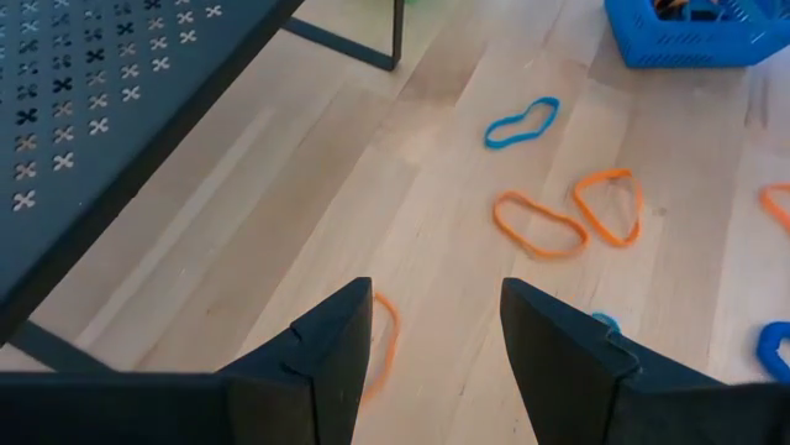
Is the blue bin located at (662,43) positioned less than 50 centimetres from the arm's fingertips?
yes
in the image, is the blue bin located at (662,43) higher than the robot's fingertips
yes
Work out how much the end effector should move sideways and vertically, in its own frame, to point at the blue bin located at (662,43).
right 21.4 centimetres and up 8.7 centimetres
